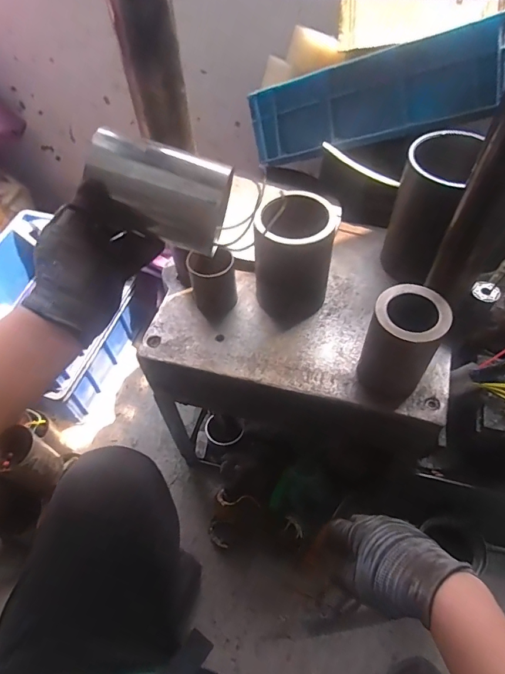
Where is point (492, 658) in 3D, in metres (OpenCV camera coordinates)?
(0.184, 0.246, 0.293)

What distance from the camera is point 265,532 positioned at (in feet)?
2.790

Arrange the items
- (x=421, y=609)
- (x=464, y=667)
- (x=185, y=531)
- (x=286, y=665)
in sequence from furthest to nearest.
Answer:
1. (x=185, y=531)
2. (x=286, y=665)
3. (x=421, y=609)
4. (x=464, y=667)

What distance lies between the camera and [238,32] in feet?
3.263

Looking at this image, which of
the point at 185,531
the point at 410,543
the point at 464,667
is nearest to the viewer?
the point at 464,667

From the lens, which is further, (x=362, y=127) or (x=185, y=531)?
(x=185, y=531)

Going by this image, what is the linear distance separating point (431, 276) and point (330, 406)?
1.147 feet

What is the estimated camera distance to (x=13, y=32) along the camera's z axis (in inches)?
43.38

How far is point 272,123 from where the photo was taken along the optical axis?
0.816 metres

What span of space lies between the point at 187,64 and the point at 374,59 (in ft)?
1.767

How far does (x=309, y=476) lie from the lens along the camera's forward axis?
0.862 meters

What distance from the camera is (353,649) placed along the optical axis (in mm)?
738

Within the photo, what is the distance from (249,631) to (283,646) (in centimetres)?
7.1

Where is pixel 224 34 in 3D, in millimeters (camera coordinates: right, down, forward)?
(-61, -655, 1010)

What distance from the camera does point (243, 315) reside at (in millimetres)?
683

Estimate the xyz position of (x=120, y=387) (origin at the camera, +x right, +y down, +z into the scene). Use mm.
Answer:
(-353, 141, 1131)

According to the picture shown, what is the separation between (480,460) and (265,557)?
1.519 ft

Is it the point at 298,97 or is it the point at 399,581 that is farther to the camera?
the point at 298,97

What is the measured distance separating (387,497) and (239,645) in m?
0.408

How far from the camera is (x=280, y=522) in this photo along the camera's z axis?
853 millimetres

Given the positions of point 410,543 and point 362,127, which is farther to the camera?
point 362,127

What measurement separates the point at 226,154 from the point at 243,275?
561 mm

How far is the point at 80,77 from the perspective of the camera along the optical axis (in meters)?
1.171
